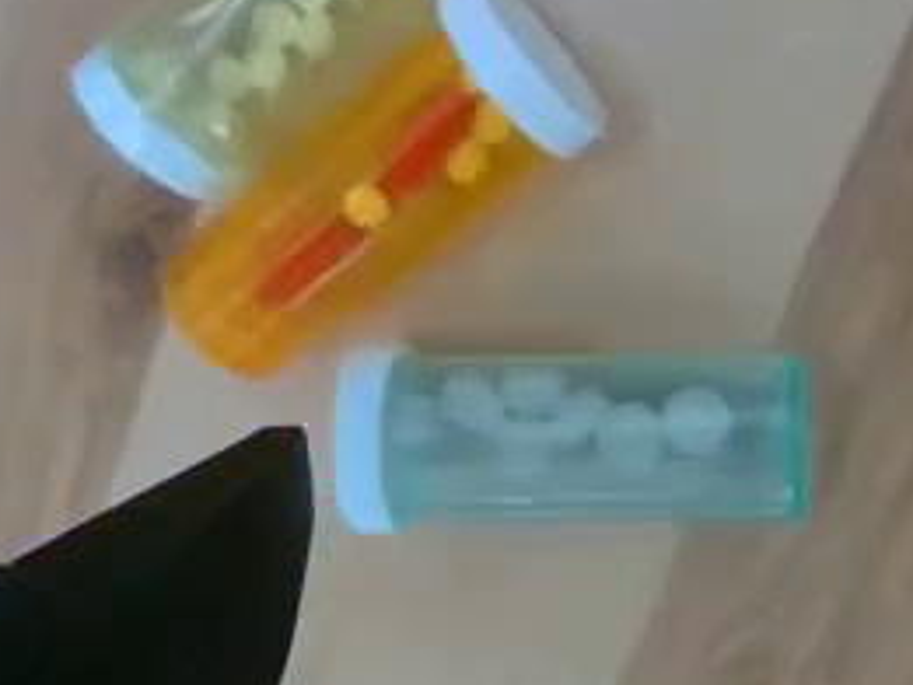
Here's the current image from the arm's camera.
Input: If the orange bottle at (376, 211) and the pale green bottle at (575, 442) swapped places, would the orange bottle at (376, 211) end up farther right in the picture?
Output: yes
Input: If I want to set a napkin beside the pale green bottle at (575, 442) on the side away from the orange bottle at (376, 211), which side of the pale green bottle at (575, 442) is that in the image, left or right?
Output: right
